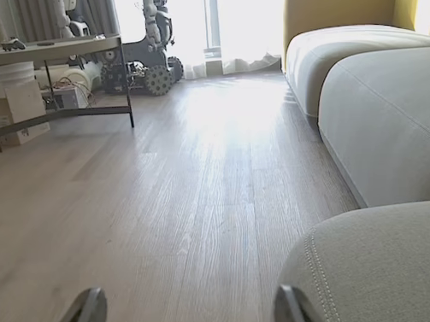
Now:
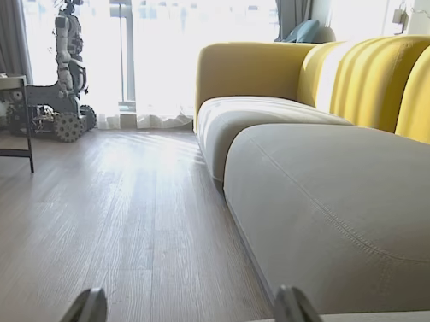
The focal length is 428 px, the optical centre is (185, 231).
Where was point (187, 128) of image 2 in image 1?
[274, 68]
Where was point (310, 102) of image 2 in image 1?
[408, 26]
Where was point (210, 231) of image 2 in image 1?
[306, 167]
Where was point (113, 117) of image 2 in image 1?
[199, 65]
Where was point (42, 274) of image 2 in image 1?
[159, 211]
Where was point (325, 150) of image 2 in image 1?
[423, 74]
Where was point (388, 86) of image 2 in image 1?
out of view
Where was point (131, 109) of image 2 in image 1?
[216, 55]
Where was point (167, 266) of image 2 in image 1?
[267, 199]
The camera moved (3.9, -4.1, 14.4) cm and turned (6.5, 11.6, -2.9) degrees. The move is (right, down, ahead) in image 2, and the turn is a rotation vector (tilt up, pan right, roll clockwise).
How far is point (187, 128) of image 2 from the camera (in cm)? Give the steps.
Same point in image 1: (274, 68)
Lens distortion: small
Without the rotation = (274, 68) rotated by (-6.5, -11.6, 2.9) degrees = (191, 127)
Parallax in x = 191 - 187 = 4 px, too small to triangulate
Estimated depth ~ 383.2 cm
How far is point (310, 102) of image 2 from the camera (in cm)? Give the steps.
Same point in image 1: (408, 26)
Lens distortion: small
Without the rotation = (408, 26) rotated by (-6.5, -11.6, 2.9) degrees = (308, 104)
Parallax in x = 308 - 310 = -2 px, too small to triangulate
Estimated depth ~ 241.2 cm
